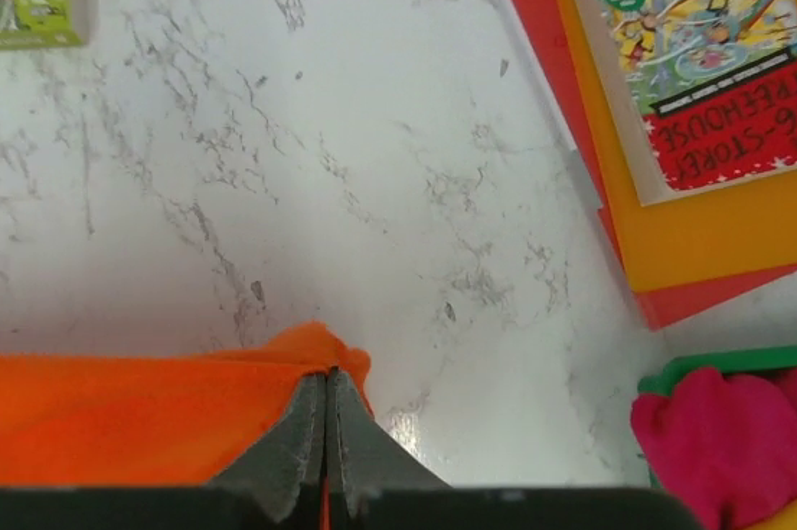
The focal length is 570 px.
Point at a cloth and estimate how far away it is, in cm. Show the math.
Position in the image: (719, 441)
Opposite edges: (693, 373), (760, 519)
Apparent size = √((760 − 693)² + (519 − 373)²) = 161 px
Actual size ≈ 8.5 cm
Distance = focal length × actual size / apparent size = 570 × 8.5 / 161 = 30.1 cm
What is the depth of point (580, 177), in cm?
38.2
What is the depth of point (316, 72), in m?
0.388
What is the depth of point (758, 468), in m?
0.279
